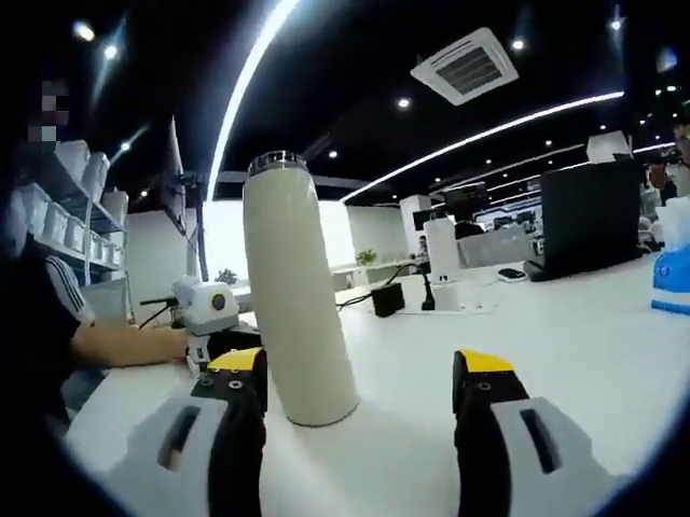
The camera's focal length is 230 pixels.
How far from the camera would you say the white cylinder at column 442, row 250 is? About 0.73 meters.
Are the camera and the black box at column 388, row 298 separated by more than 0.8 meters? no
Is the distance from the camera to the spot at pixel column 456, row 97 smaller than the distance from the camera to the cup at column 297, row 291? no
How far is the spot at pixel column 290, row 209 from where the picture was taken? That's 0.15 meters.
